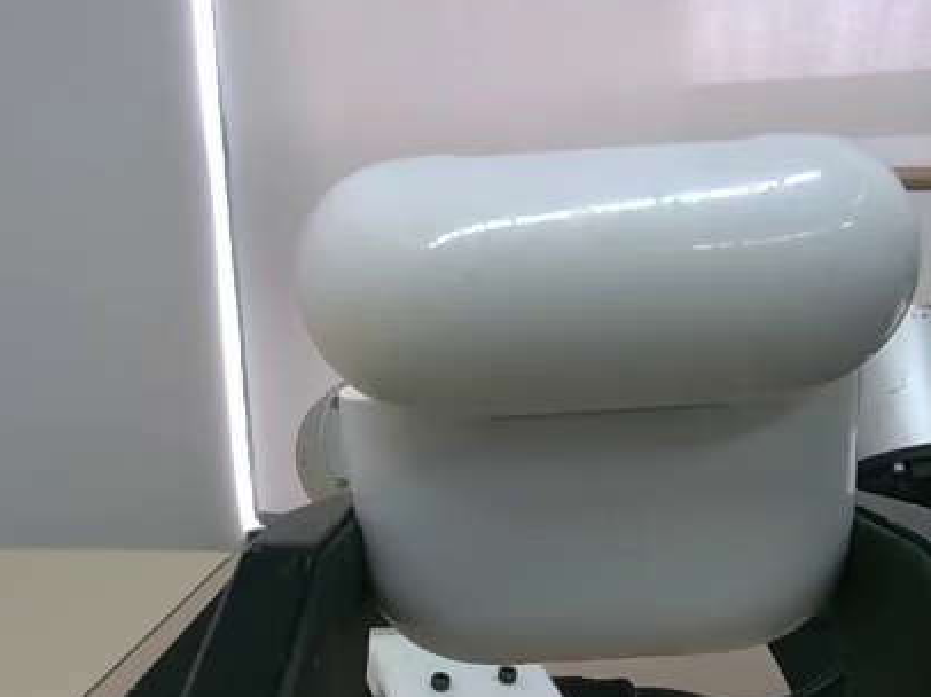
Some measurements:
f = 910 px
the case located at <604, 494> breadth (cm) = 5
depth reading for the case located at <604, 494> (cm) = 9
